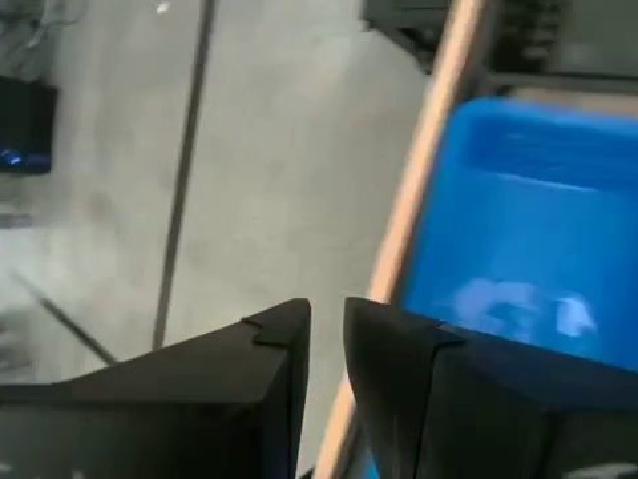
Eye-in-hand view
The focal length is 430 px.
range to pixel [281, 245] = 45.9 in
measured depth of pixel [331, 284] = 42.3 in
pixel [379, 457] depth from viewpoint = 3.2 in
